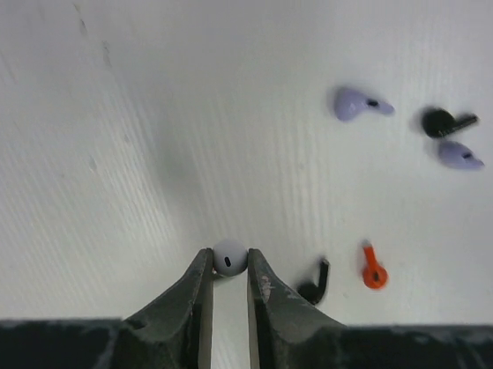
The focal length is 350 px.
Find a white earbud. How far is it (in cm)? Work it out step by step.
Location: (228, 253)
Endpoints: (230, 239), (230, 276)
Apparent size = 276 - 239 = 37 px
Actual size: about 1.6 cm
Distance from the camera = focal length * actual size / apparent size = 350 * 1.6 / 37 = 15.1 cm
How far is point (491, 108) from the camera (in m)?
0.194
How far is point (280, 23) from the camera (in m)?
0.159
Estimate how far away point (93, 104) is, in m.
0.161
